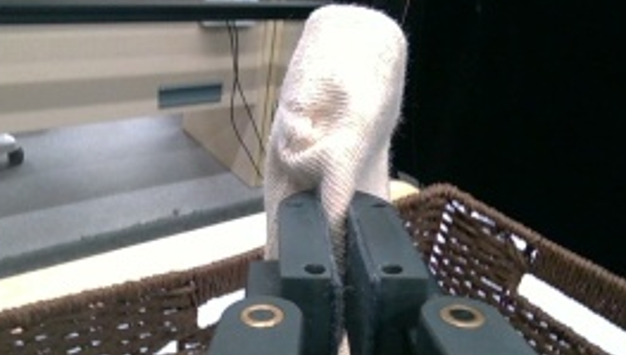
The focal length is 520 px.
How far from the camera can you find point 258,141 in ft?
6.078

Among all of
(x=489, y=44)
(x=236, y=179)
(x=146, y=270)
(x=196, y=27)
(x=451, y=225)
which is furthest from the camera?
(x=236, y=179)

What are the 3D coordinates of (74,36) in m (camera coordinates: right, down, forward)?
(-0.618, -0.364, 1.316)

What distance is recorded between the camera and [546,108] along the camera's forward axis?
1254mm

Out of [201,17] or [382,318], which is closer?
[382,318]

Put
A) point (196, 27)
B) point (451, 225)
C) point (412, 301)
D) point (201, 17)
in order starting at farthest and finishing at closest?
point (196, 27) > point (201, 17) > point (451, 225) > point (412, 301)

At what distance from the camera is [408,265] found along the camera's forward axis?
8.2 centimetres

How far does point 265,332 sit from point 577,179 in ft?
4.255

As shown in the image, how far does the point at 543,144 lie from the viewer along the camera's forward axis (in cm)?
127.4

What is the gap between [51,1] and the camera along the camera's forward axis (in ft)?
3.292

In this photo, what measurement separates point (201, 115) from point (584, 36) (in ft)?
4.616

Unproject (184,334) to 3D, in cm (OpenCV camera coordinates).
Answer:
(-7.9, 9.6, 30.8)

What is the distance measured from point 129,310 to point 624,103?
3.708 ft

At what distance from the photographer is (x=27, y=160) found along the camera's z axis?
1.831 m

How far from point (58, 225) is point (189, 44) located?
67.7 centimetres

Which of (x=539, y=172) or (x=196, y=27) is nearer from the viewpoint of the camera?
(x=539, y=172)

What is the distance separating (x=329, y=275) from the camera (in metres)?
0.080

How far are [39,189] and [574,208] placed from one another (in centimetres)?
158.7

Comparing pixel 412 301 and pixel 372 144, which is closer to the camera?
pixel 412 301

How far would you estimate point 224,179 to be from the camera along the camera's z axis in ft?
6.317

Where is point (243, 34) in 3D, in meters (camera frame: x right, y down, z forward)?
(-0.217, -0.441, 1.616)

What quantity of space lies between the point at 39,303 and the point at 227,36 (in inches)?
56.60

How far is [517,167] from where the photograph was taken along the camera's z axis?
52.75 inches
